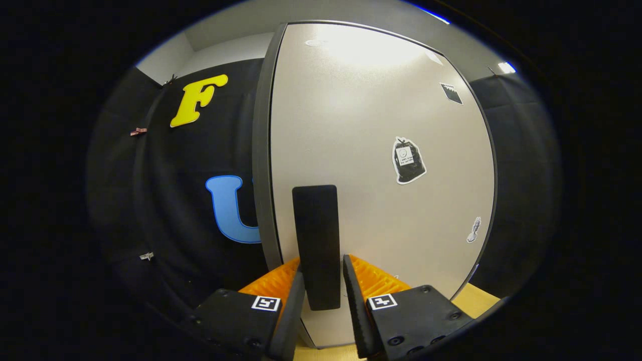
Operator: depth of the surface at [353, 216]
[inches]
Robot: Approx. 5.7 inches
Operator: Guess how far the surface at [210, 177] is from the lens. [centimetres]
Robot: Approx. 50.9 centimetres
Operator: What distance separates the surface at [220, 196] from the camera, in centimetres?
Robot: Approx. 51.8 centimetres
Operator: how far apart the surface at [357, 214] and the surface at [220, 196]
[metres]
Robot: Approx. 0.555 metres
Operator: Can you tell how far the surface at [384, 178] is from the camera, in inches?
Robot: Approx. 5.8 inches
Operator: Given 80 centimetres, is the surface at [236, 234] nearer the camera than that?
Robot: Yes
